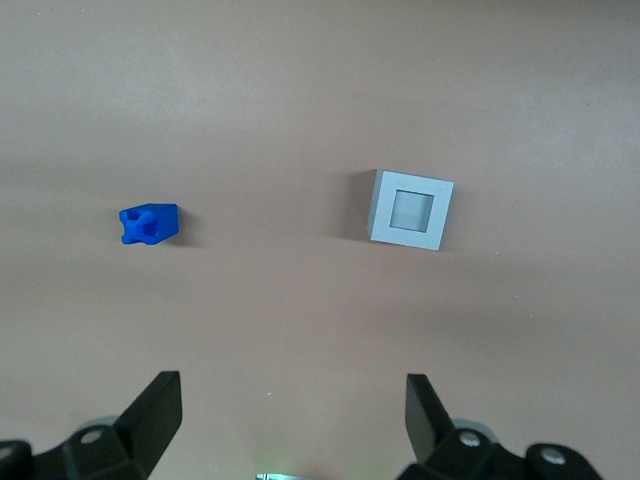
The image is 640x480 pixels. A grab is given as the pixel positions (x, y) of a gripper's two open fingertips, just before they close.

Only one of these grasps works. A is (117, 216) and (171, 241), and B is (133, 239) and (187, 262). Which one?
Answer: A

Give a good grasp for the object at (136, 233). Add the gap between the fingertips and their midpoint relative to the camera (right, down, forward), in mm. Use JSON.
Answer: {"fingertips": [[139, 192], [151, 255]], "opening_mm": 88, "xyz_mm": [-246, -22, 527]}

